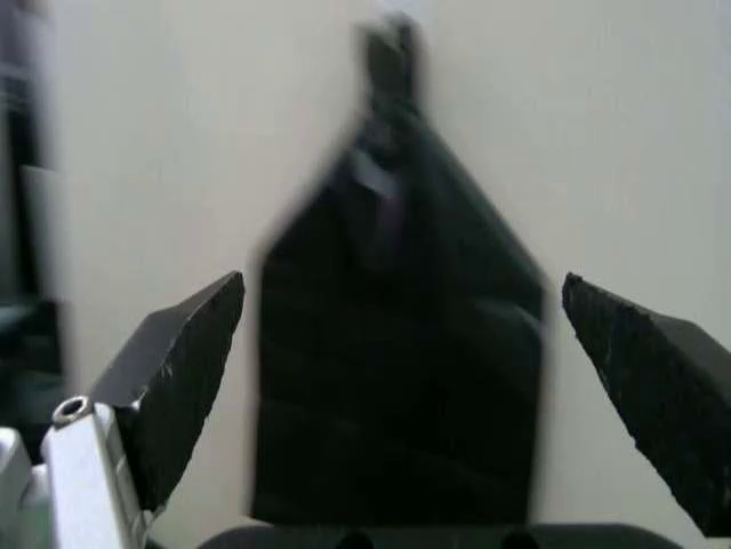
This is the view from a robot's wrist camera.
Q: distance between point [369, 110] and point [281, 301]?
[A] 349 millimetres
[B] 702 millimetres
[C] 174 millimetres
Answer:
C
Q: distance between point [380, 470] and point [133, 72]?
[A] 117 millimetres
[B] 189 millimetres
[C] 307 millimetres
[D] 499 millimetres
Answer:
D
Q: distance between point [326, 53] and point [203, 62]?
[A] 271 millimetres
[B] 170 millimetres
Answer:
B
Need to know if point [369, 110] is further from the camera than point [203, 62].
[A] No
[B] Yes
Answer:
A
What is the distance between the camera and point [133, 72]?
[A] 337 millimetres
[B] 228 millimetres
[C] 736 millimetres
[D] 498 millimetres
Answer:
D
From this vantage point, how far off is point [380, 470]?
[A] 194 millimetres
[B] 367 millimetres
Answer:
B
